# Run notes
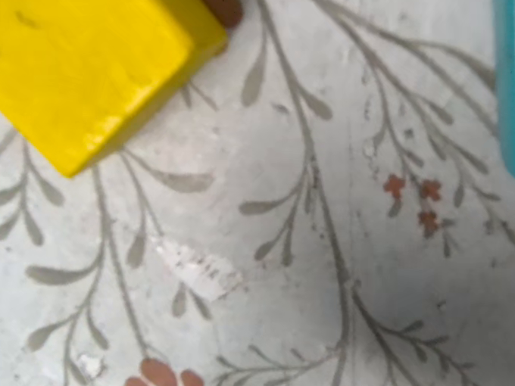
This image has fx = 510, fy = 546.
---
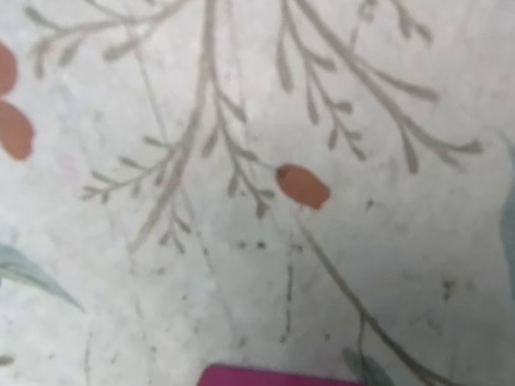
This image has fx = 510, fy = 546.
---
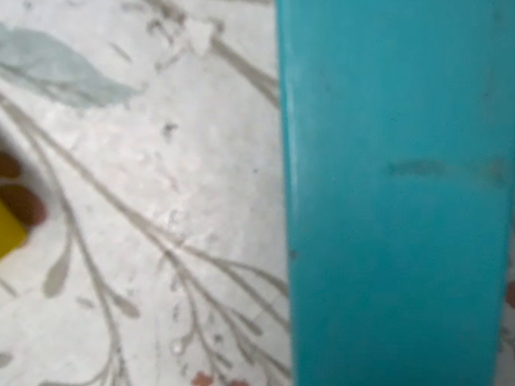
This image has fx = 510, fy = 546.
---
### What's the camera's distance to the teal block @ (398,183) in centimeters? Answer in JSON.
{"estimate_cm": 5.9}

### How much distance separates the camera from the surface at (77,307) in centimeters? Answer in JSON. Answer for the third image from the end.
{"estimate_cm": 11.1}

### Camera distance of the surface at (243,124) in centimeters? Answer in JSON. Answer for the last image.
{"estimate_cm": 7.7}

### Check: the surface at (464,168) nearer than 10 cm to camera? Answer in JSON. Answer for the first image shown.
{"estimate": true}

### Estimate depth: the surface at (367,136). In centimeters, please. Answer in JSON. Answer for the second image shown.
{"estimate_cm": 6.9}

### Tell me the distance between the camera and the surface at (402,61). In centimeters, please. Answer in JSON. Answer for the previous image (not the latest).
{"estimate_cm": 6.4}

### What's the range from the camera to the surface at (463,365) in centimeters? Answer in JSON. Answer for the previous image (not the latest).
{"estimate_cm": 8.0}

